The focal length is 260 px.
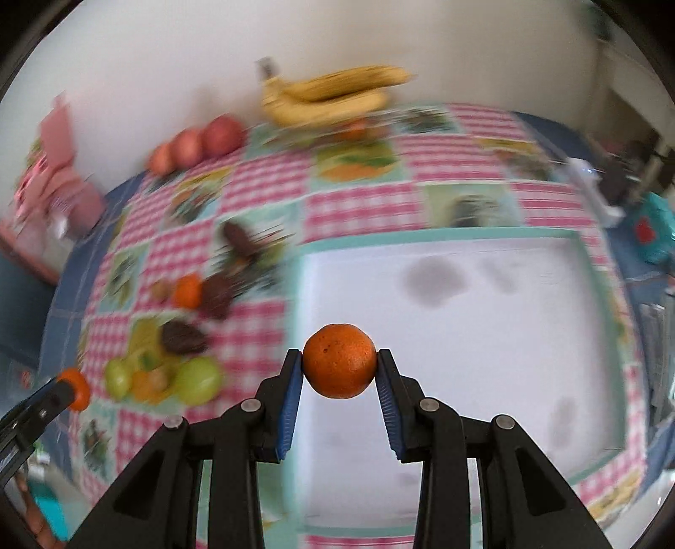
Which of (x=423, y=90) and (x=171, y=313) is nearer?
(x=171, y=313)

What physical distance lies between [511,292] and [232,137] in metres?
0.452

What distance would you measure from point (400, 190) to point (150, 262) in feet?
1.121

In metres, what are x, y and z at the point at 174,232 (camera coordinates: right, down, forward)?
(-0.230, -0.082, 0.310)

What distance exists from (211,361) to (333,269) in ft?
0.445

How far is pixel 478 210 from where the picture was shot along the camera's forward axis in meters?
0.237

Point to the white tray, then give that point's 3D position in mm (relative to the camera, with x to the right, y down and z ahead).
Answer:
[484,338], at (121, 39, 185)

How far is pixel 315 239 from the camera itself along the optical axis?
0.849 ft

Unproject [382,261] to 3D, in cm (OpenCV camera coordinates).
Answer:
(4.2, -2.6, 23.1)

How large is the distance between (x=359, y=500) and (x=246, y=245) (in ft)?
0.828

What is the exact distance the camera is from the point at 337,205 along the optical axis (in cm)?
26.9

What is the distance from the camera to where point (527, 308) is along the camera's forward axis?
18.7cm

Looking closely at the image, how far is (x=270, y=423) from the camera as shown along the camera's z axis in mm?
69

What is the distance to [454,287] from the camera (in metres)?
0.209

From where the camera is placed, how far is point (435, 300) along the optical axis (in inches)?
8.17

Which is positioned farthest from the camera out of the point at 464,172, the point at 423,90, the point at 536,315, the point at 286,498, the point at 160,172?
the point at 160,172

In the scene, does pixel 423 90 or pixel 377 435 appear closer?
pixel 377 435

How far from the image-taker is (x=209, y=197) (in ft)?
1.061
